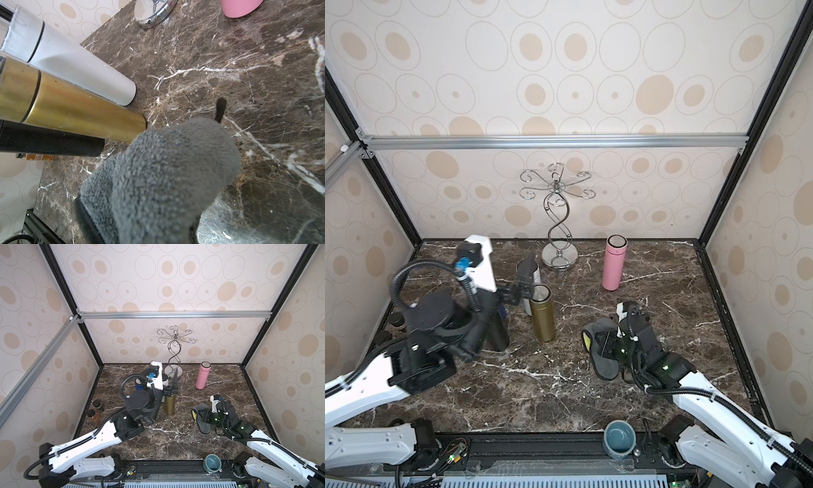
Question: What depth would a depth sensor at the camera report for point (44, 14)?
Options: 21.3 inches | 15.1 inches
Answer: 21.3 inches

Question: Using depth, how far is point (55, 150) from point (300, 71)?
Options: 9.1 inches | 16.7 inches
Answer: 16.7 inches

Question: Which of point (55, 150) and point (21, 186) is the camera farther from?
Options: point (21, 186) | point (55, 150)
Answer: point (21, 186)

